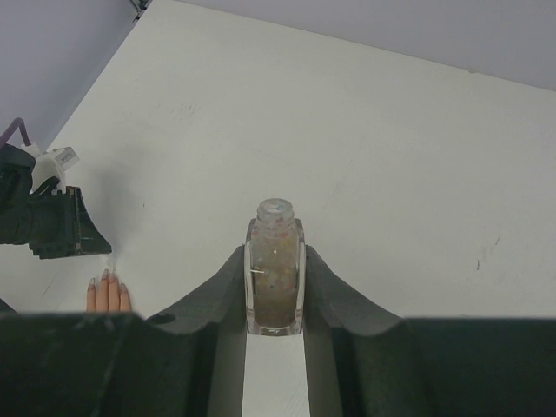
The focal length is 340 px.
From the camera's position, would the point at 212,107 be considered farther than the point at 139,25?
No

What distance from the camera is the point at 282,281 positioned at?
0.375ft

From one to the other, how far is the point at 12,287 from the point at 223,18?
65.6 centimetres

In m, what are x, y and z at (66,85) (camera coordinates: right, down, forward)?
(-0.482, -0.289, 0.760)

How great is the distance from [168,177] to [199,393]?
0.579m

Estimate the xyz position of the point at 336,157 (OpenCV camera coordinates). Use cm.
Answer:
(9.2, -8.8, 54.0)

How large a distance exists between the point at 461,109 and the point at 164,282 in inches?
21.22

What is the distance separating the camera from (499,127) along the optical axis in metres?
0.497

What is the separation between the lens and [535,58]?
466 mm

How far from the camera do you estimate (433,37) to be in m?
0.513

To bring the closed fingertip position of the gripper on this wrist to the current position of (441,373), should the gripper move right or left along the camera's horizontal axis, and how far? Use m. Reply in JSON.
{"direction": "right", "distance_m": 0.016}

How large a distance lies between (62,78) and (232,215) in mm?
544

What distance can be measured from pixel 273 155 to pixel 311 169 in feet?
0.233

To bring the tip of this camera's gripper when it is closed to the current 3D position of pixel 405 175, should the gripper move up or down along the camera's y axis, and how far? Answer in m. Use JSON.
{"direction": "up", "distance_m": 0.073}

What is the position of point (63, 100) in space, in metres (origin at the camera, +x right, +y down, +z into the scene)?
(-0.492, -0.257, 0.767)

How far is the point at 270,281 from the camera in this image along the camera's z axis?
114 millimetres

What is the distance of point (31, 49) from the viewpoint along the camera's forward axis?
674 mm

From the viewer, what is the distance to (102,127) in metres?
0.679

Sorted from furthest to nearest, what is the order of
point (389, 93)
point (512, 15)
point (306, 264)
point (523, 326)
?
point (389, 93) > point (512, 15) > point (306, 264) > point (523, 326)

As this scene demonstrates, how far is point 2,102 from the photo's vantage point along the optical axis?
668 millimetres

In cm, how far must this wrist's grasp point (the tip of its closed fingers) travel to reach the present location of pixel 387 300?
36.0

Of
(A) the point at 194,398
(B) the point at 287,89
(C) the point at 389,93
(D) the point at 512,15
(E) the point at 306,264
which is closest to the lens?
(A) the point at 194,398

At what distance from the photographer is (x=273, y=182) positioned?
0.551 m

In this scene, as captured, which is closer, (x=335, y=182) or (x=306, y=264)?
(x=306, y=264)

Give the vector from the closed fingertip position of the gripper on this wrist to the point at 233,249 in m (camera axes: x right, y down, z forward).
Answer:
(-0.070, 0.040, 0.382)

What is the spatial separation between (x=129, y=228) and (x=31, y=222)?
0.173m

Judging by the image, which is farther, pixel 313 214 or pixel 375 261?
pixel 313 214
